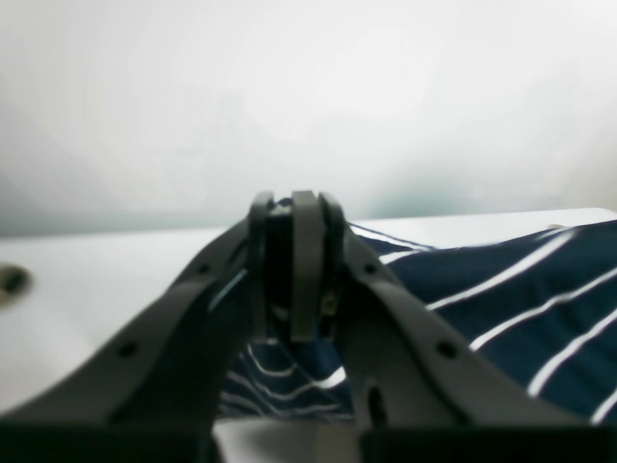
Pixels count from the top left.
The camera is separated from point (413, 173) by 63.4 centimetres.
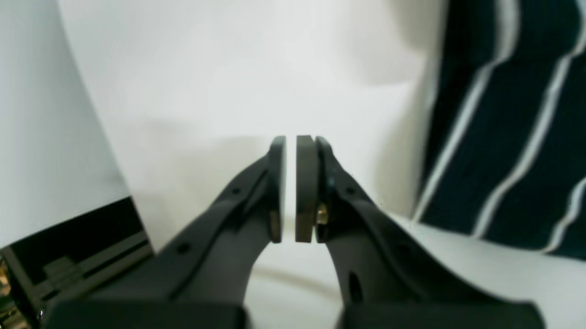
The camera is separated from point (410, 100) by 12.4 centimetres.
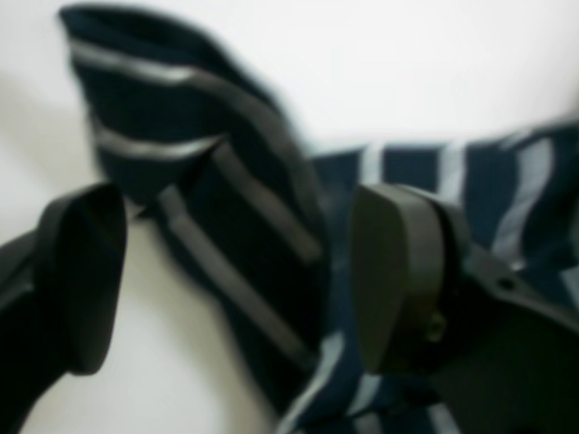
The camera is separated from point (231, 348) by 17.6 centimetres.
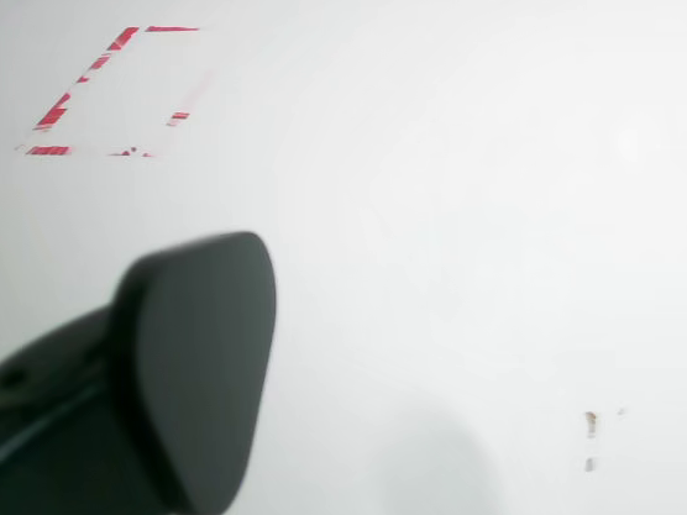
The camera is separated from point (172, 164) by 38.7 centimetres.
